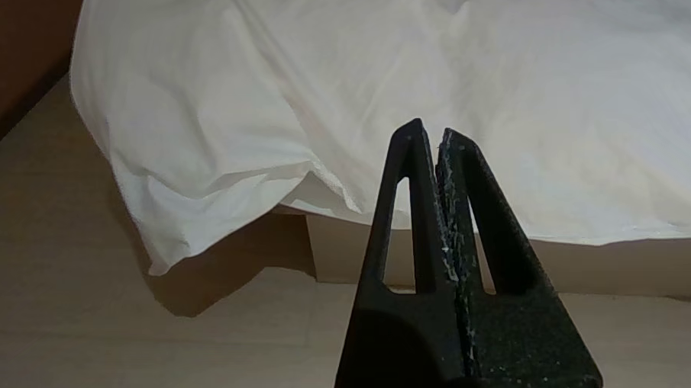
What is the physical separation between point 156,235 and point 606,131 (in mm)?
491

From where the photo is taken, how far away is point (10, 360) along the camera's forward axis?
0.877 metres

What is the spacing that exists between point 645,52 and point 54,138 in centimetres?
125.2

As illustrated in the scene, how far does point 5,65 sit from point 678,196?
4.699ft

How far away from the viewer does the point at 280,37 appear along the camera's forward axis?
507 mm

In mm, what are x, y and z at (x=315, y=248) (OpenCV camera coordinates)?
(-47, 92, 852)

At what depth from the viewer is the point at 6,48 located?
1252 mm

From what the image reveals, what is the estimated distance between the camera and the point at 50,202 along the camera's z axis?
1109 millimetres

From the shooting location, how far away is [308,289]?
91.8 cm

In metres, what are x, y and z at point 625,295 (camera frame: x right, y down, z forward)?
(0.514, 0.188, 0.859)

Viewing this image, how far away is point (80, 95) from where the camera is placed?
617mm

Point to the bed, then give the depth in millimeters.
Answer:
(674, 267), 780 millimeters

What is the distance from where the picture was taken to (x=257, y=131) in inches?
20.65

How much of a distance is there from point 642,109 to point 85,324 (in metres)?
0.916

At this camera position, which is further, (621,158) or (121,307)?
(121,307)

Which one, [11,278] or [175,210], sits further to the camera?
[11,278]

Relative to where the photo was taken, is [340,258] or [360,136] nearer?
[360,136]

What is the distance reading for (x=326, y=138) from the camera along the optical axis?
53.2 cm
